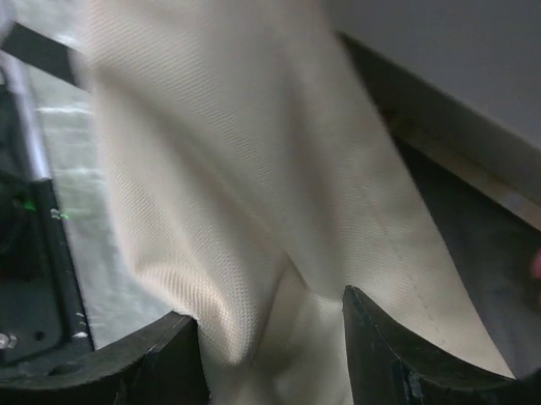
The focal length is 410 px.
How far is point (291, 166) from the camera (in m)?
0.15
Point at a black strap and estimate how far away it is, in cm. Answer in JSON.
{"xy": [27, 46], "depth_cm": 30.7}
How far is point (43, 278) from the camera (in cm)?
26.9
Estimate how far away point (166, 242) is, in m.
0.13
